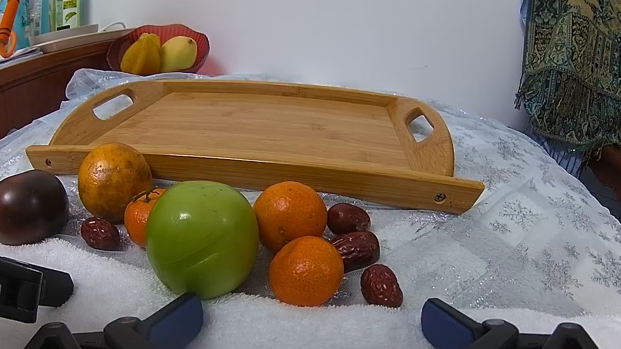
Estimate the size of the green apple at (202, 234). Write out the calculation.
Physical size: about 5.5 cm
Edge pixels: (202, 181), (202, 298)
Size in pixels = 298 - 181 = 117 px
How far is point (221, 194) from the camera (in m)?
0.156
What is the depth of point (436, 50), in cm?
67.1
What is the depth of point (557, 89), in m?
0.509
